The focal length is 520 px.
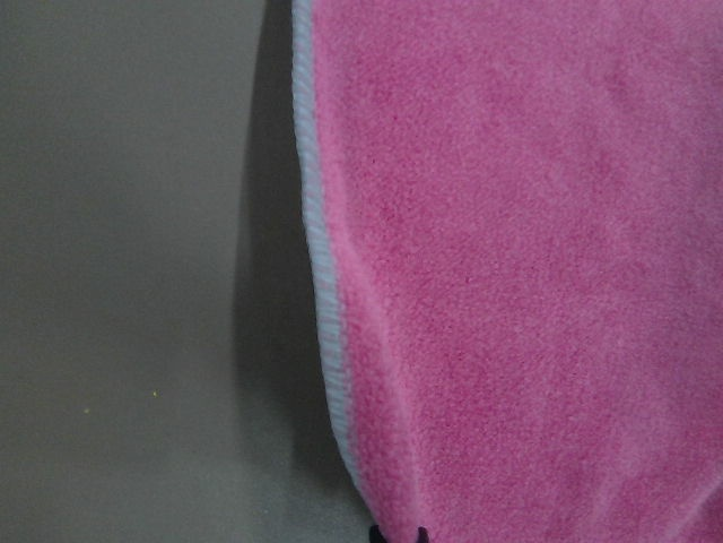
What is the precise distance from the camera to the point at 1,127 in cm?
14.3

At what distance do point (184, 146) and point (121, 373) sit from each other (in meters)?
0.070

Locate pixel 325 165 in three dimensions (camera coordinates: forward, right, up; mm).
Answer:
(165, -11, 34)

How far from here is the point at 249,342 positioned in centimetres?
16.6

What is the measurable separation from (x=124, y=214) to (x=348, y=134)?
0.238 ft

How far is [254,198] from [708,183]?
0.594 ft

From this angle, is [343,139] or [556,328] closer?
[343,139]

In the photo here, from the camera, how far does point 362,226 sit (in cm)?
17.2

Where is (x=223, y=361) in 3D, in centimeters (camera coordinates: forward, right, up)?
(16.4, -4.3, -2.7)

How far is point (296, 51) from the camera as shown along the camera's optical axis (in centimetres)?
15.6

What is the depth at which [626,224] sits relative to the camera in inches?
8.01

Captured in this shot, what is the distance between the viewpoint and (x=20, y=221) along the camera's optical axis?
14.6 centimetres

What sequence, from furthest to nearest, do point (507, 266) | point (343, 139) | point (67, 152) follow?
point (507, 266) → point (343, 139) → point (67, 152)

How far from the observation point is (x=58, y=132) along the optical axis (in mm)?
147

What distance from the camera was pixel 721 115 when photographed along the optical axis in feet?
0.688

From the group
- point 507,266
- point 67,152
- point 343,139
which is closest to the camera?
point 67,152

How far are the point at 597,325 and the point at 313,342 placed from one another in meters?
0.111

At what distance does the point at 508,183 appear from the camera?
0.616ft

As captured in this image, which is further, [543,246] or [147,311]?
[543,246]

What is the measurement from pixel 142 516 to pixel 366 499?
0.070 m

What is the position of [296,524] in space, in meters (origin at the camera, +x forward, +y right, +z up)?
(0.175, -0.022, -0.083)

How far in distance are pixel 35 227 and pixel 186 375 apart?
0.197 feet

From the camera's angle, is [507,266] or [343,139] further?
[507,266]
